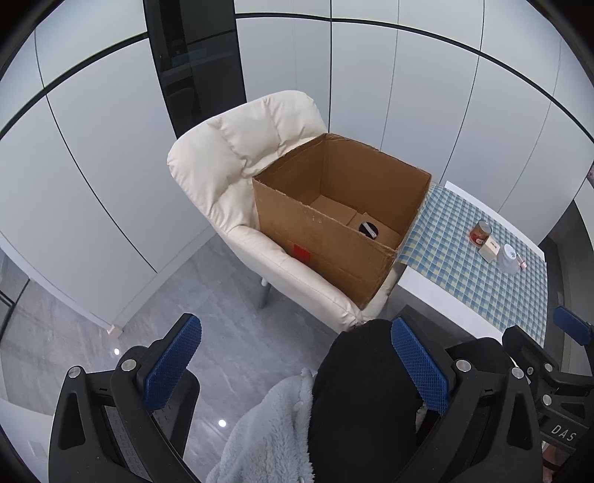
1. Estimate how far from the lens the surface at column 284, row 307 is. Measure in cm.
93.2 cm
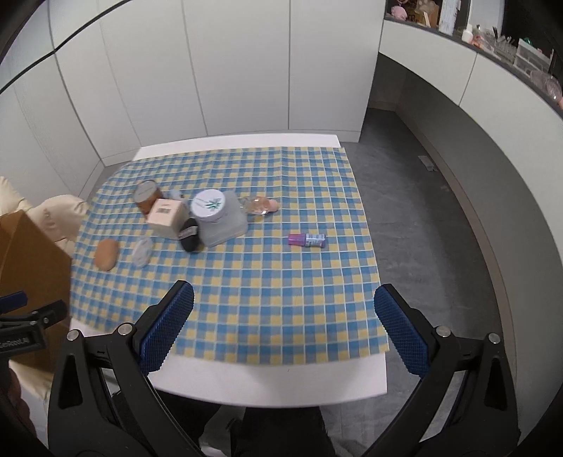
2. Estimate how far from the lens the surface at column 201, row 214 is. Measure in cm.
31.1 cm
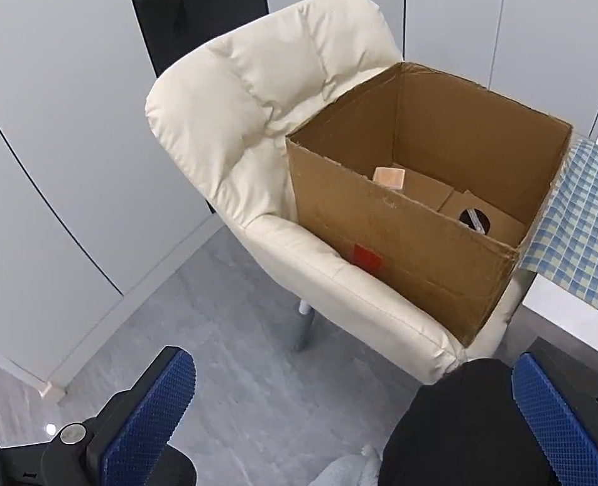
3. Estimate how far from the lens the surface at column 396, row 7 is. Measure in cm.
135.2 cm
